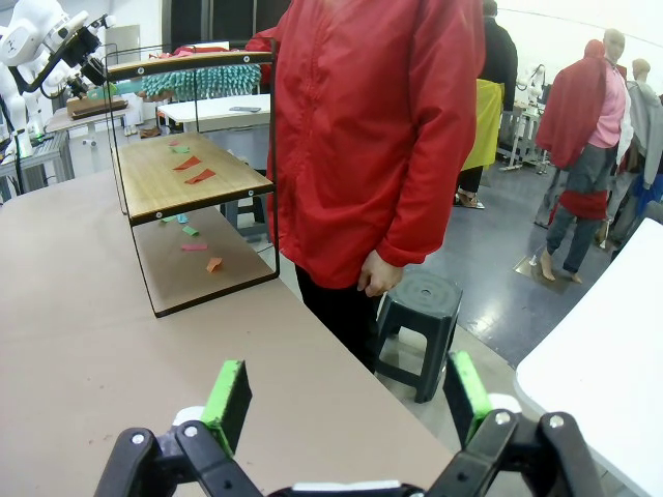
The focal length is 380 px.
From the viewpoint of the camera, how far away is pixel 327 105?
58.3cm

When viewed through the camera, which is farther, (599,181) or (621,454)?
(599,181)

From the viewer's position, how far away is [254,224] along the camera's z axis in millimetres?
2432

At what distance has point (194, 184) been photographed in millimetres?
504

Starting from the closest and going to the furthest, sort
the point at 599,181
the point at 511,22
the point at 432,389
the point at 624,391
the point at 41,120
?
the point at 624,391 → the point at 432,389 → the point at 599,181 → the point at 41,120 → the point at 511,22

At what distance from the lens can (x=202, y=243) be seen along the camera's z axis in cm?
67.9

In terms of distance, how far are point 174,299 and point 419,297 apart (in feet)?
3.110

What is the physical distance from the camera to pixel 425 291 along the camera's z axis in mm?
1339

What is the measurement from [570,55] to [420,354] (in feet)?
18.072

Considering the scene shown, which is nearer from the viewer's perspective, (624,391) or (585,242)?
(624,391)

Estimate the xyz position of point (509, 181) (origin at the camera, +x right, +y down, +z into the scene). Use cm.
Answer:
(199.7, -88.2, 382.6)

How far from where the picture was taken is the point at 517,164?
176.58 inches

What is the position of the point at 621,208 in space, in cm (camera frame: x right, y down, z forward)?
(246.0, -43.7, 248.1)

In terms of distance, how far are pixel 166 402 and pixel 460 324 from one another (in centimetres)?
167.7

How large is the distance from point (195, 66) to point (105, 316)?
377 mm

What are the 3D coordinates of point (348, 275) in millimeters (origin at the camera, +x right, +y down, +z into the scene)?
(32, 32, 732)

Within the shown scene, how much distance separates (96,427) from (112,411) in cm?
2.8

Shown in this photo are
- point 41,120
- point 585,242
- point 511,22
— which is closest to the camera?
point 585,242

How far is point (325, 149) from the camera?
62.0cm

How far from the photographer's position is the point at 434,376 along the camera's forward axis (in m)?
1.333

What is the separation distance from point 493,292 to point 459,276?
23.2cm

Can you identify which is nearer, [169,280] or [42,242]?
[169,280]

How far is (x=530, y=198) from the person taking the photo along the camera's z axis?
3.440 metres
